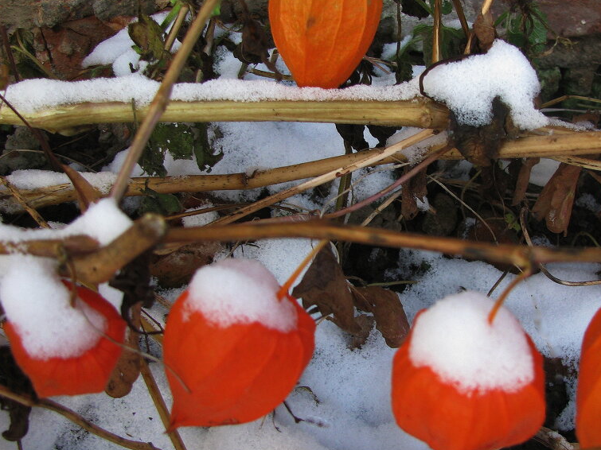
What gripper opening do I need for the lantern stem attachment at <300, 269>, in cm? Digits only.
0.2
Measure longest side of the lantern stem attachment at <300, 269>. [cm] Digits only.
2.0
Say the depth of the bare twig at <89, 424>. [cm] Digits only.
27.8
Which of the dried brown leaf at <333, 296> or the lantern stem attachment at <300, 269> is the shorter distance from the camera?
lantern stem attachment
